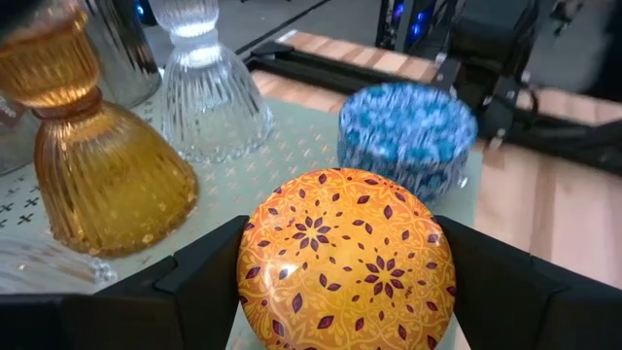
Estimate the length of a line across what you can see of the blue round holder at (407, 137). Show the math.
True span ~ 6.8 cm
Opposite edges: (342, 106), (466, 161)
Span in the image = sqrt((466 - 342)**2 + (161 - 106)**2) = 136 px
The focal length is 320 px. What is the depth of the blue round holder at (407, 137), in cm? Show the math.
Depth = focal length * true span / span in the image = 320 * 6.8 / 136 = 16.0 cm
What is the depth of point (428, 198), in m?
0.16
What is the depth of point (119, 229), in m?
0.14
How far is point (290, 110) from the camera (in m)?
0.24
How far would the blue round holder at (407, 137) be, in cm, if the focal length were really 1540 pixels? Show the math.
Depth = focal length * true span / span in the image = 1540 * 6.8 / 136 = 77.0 cm
